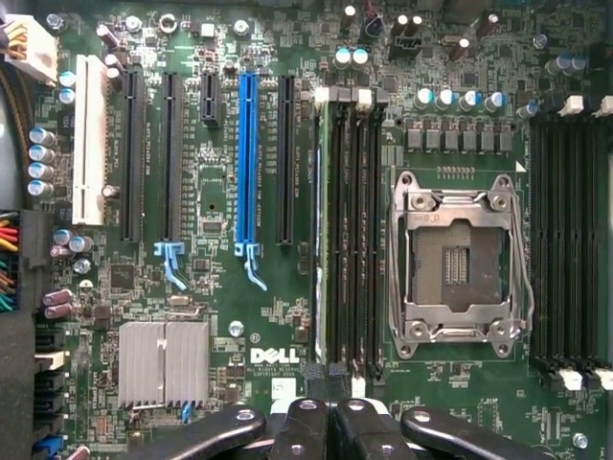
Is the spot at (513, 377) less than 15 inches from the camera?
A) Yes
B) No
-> A
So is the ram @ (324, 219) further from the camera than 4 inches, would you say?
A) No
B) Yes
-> B
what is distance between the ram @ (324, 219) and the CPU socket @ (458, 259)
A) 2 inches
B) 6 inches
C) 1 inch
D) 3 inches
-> D
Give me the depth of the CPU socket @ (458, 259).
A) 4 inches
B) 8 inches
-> B
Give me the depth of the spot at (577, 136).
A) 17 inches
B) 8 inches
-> B
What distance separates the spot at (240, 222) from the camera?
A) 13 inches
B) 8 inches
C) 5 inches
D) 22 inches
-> B
